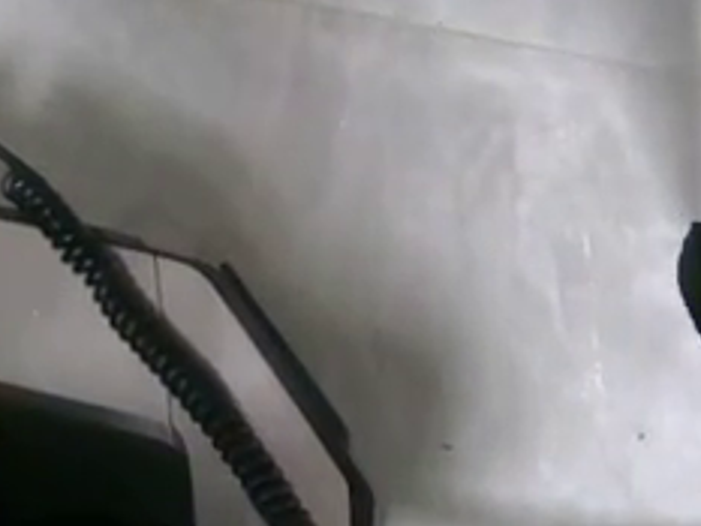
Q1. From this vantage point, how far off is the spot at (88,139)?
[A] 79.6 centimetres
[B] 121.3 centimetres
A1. [A] 79.6 centimetres

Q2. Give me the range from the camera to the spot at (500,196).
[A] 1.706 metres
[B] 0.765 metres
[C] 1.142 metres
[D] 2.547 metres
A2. [B] 0.765 metres

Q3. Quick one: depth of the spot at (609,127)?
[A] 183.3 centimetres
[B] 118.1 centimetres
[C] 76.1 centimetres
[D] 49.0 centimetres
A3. [C] 76.1 centimetres

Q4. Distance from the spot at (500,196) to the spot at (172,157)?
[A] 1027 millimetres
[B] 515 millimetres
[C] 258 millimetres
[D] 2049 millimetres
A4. [C] 258 millimetres

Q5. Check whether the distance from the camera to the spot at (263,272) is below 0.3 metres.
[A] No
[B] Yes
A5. [A] No

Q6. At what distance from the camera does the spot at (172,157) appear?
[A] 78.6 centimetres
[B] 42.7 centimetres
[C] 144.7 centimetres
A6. [A] 78.6 centimetres

